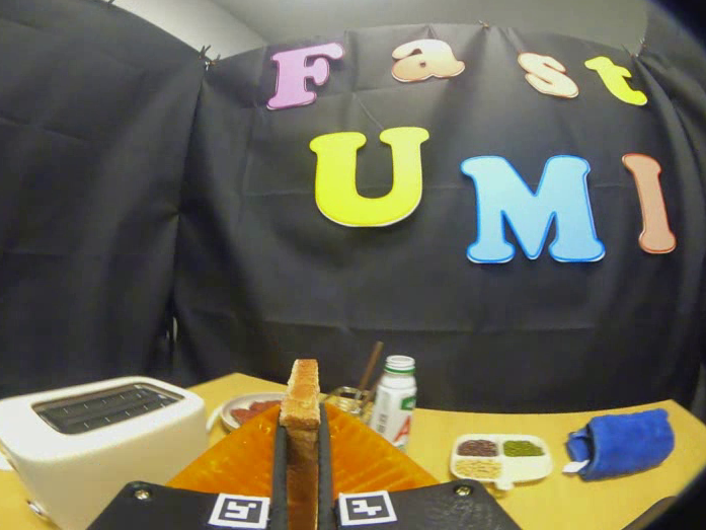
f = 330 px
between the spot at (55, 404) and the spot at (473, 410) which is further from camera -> The spot at (473, 410)
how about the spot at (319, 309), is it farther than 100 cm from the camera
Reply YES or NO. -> NO
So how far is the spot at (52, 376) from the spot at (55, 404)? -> 56.7 cm
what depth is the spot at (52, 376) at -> 47.1 cm
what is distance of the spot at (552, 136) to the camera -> 62.8 cm
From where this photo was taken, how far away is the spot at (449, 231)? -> 69.3 cm
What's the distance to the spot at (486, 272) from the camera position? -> 66.1 cm
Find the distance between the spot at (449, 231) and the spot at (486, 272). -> 13.0 cm
